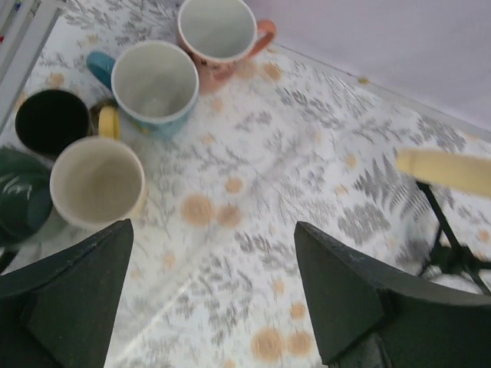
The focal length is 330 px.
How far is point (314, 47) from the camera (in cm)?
45.1
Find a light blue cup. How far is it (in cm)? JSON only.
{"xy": [155, 80], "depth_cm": 36.0}
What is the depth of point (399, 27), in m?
0.373
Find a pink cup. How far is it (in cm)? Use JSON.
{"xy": [216, 31], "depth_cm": 36.7}
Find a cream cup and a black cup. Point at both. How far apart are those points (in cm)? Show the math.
Cream cup: pixel (97, 184), depth ≈ 33.8 cm
Black cup: pixel (51, 123), depth ≈ 33.2 cm
Offset in the image plane ≈ 7.6 cm
Depth offset = 33.8 - 33.2 = 0.6 cm
Total distance = √(offset in the image plane² + depth offset²) = √(7.6² + 0.6²) = 7.6 cm
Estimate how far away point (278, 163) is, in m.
0.429
